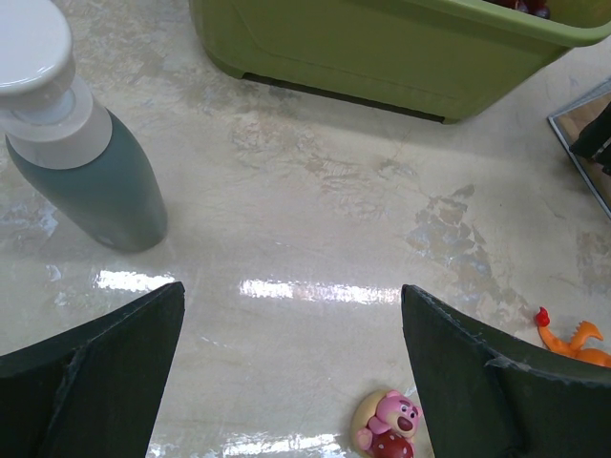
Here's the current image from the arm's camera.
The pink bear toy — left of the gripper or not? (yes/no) No
